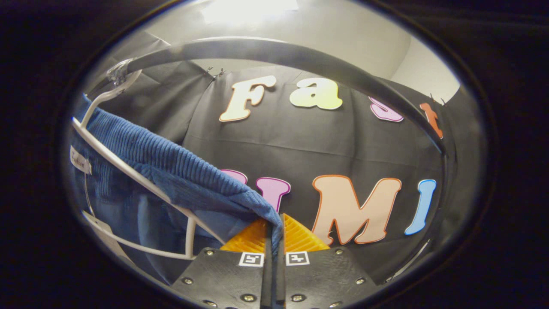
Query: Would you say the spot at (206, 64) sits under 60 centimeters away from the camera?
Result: nope
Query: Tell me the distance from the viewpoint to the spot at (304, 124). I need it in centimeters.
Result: 51.8
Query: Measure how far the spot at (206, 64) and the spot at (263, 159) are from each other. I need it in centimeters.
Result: 107.6
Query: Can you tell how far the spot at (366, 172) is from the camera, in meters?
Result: 0.404
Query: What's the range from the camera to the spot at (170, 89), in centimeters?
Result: 53.1
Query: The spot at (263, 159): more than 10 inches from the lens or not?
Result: yep
